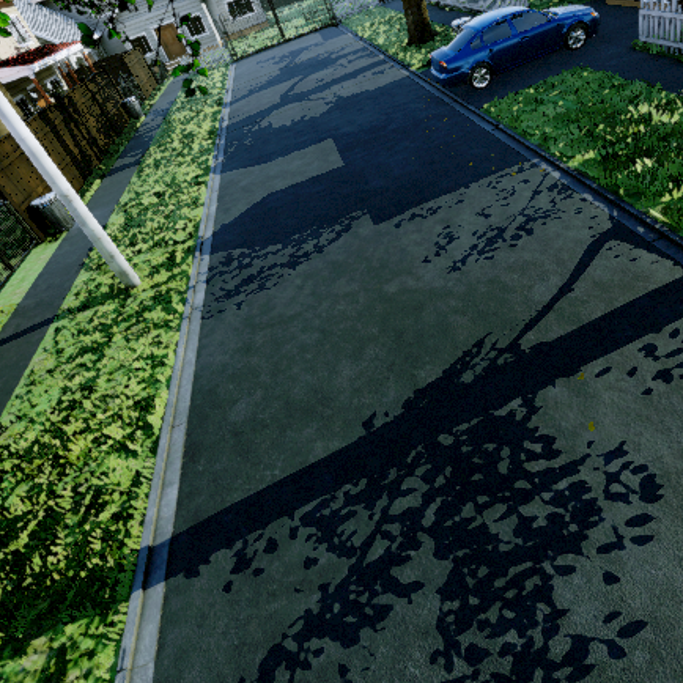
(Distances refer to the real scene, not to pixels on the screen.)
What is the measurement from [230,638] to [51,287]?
9.69 meters

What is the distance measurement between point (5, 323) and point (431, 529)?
10.2 meters

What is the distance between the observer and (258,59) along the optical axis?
94.6 ft

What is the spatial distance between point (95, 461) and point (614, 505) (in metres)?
6.04

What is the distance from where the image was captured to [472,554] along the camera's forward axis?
4274 millimetres

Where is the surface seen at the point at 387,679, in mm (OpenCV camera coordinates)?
(372, 2467, 3899)

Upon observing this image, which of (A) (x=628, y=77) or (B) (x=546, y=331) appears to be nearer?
(B) (x=546, y=331)

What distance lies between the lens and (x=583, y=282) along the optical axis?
613cm

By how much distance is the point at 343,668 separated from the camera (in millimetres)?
4072

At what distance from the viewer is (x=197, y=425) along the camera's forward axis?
6.80 meters

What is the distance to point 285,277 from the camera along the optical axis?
28.9ft

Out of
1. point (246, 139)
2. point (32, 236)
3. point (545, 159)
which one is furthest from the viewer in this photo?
point (246, 139)

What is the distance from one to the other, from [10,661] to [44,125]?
1637 centimetres

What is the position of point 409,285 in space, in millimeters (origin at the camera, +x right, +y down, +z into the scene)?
(1049, -852, 7362)

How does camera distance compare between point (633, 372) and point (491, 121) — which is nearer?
point (633, 372)

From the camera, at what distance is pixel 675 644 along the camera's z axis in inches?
131

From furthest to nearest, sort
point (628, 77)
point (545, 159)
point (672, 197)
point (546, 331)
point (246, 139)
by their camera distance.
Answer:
point (246, 139) > point (628, 77) > point (545, 159) > point (672, 197) > point (546, 331)

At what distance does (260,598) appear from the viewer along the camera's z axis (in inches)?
187

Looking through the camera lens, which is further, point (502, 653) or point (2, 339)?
point (2, 339)

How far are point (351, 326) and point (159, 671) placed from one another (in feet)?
13.9

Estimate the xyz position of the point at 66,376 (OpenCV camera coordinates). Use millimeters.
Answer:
(-4319, 514, 8638)

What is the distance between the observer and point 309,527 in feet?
16.6

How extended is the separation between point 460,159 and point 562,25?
19.1 ft
